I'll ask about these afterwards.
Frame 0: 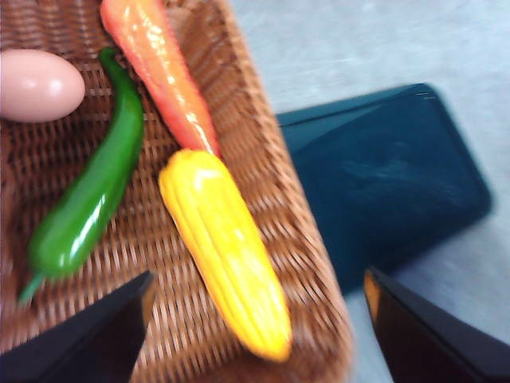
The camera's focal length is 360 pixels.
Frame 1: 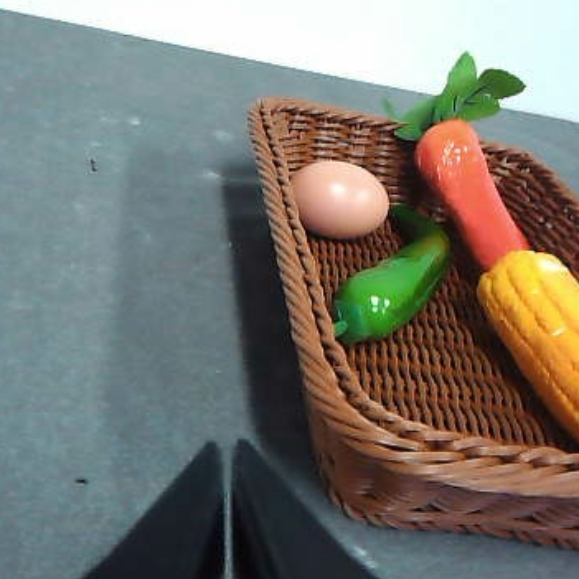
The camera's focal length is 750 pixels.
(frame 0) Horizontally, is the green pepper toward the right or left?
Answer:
Left.
